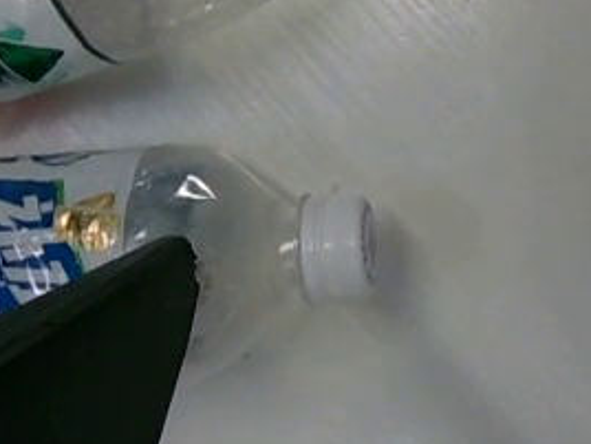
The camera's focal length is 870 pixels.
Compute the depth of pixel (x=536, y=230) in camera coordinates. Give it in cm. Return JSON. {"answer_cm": 26.9}
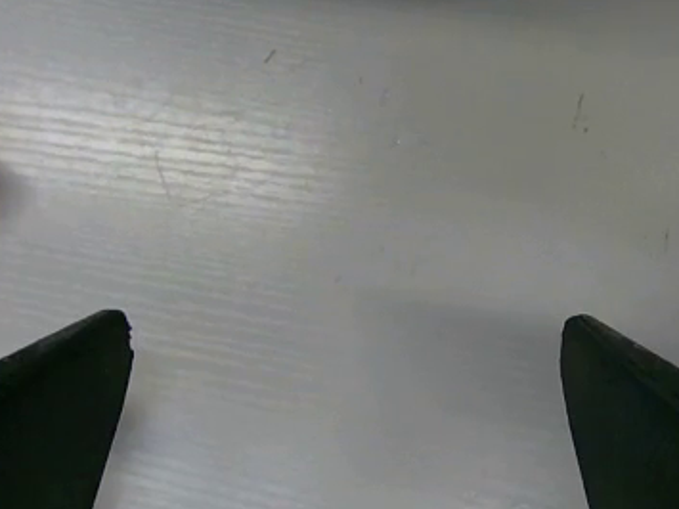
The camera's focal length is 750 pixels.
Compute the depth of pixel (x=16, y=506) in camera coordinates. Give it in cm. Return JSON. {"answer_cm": 10.6}
